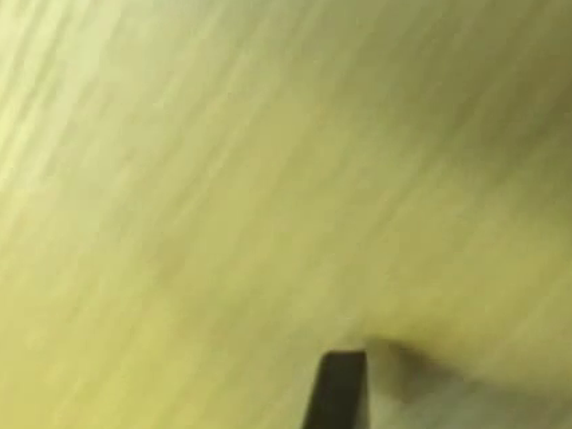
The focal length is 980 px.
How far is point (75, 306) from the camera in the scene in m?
0.193

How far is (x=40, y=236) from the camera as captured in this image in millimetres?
192

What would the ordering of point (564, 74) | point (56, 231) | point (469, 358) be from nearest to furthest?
point (564, 74) → point (469, 358) → point (56, 231)

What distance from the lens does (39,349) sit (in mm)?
201

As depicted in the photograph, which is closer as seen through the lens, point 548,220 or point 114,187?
point 548,220

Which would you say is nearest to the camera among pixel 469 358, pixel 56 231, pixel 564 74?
pixel 564 74

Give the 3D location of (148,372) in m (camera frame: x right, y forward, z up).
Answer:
(-0.025, 0.191, -0.030)

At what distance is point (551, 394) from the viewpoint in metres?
0.156

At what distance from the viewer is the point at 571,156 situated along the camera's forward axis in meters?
0.143

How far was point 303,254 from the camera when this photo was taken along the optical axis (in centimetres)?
16.9

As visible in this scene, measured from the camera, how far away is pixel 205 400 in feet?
0.615

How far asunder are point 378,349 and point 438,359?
0.011m

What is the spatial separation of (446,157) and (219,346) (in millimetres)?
58

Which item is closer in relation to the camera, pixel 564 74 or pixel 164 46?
pixel 564 74

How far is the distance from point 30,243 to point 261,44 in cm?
6.3

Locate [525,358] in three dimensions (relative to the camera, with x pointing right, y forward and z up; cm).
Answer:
(3.9, 15.6, -2.4)

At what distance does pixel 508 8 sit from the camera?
14.1cm

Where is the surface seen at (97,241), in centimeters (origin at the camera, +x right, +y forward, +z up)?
(-3.3, 18.6, -0.5)

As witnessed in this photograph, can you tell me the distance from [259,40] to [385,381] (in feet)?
0.198

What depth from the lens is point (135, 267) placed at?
0.606 feet

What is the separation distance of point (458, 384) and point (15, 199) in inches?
3.44

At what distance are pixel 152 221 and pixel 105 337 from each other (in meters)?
0.027

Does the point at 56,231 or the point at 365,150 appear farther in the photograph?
the point at 56,231
